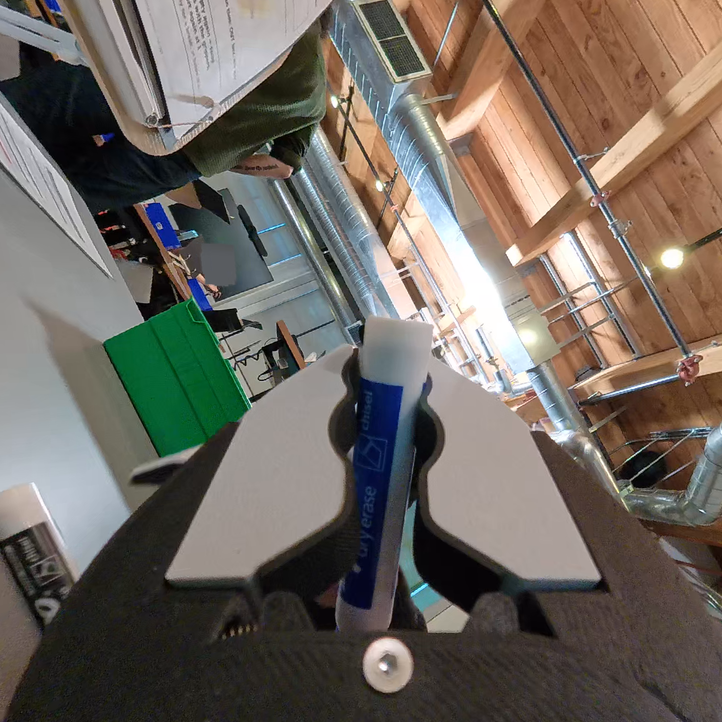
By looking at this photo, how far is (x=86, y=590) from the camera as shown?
0.208ft

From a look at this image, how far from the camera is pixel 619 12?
2.295 m

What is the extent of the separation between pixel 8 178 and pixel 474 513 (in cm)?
56.4

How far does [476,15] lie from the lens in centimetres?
322.3

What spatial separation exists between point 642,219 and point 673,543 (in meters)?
2.541

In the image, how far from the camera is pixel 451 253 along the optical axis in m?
3.273

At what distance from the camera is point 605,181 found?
235.1cm

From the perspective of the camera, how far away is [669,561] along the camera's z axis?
0.060 metres

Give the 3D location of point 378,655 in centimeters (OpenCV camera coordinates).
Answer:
(0.2, 3.7, 5.0)

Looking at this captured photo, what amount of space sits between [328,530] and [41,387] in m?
0.292

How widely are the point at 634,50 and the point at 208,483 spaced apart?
3.241m

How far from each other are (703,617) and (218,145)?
5.788 feet

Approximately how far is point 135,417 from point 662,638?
0.481 metres

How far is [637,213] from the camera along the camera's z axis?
103.87 inches

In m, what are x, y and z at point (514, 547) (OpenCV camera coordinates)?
(0.026, 0.031, 0.065)

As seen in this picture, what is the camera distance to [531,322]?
298.5cm

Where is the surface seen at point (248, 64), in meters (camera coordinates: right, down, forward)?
(-0.108, -0.291, 0.439)

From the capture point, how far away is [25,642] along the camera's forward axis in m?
0.162
